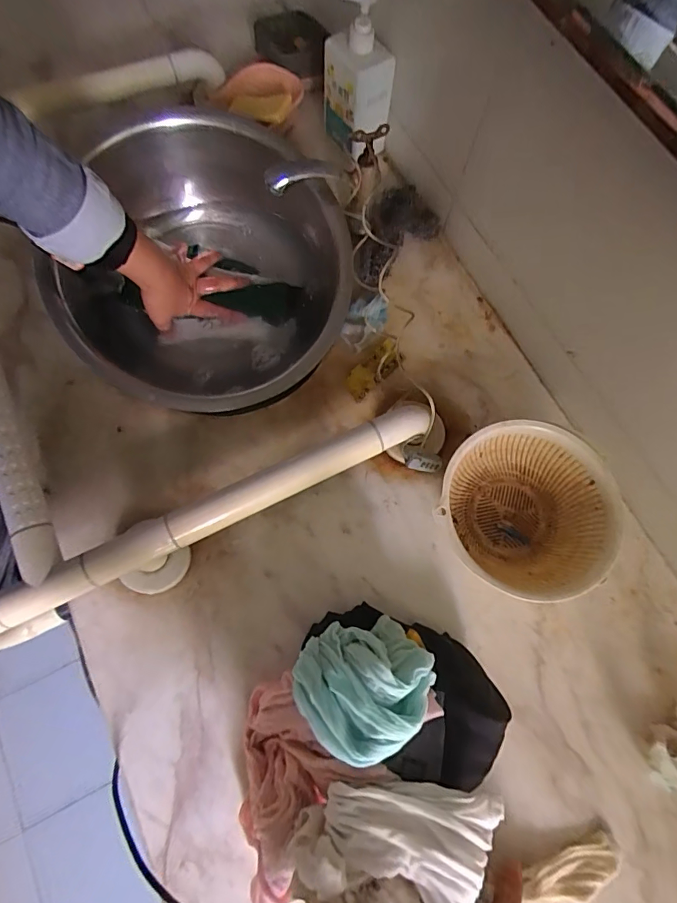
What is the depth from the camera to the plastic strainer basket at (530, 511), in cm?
47.6
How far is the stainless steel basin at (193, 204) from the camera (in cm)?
56.1
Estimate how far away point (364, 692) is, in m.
0.327
